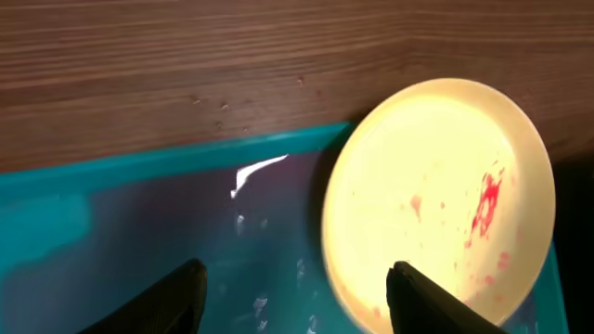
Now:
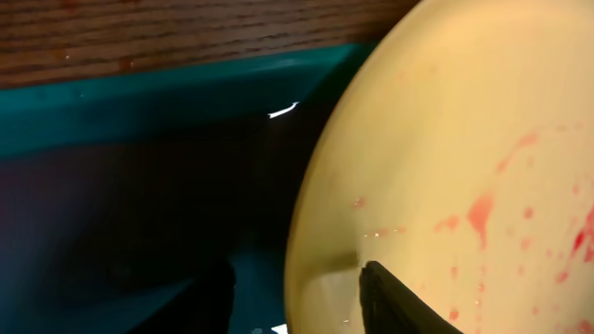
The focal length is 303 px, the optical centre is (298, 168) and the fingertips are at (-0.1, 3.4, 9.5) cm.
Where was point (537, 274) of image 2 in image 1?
[453, 241]
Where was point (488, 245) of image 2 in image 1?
[422, 221]
